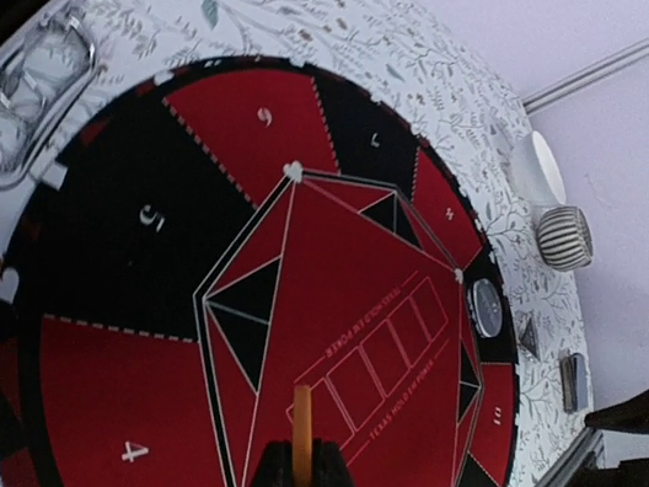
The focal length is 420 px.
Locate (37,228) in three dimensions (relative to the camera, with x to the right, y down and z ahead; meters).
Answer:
(-0.129, -0.007, 0.158)

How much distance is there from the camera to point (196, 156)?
0.749ft

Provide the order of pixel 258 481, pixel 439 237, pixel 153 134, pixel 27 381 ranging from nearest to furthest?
1. pixel 258 481
2. pixel 27 381
3. pixel 153 134
4. pixel 439 237

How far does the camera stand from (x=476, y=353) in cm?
37.6

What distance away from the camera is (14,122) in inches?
6.30

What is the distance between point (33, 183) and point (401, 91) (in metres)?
0.371

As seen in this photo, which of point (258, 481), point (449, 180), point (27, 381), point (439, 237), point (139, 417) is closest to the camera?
point (258, 481)

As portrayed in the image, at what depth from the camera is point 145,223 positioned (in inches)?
7.75

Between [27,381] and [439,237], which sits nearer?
[27,381]

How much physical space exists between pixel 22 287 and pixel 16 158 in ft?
0.206

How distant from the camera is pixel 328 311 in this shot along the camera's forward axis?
0.263 m

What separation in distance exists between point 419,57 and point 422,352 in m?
0.379

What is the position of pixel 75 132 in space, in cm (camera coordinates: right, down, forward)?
(-12.6, -5.7, 18.2)

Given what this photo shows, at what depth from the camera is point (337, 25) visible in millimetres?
386

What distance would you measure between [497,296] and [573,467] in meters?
0.381

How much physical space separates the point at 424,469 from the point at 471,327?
0.149 metres

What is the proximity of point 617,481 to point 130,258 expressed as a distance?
715 millimetres

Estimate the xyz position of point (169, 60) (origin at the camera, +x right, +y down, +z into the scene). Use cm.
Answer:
(-9.7, -11.6, 23.5)

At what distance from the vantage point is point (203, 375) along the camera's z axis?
194mm

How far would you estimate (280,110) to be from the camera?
28.7 centimetres

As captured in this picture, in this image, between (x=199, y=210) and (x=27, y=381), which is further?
(x=199, y=210)

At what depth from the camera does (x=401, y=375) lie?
293 millimetres

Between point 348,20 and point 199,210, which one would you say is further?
point 348,20
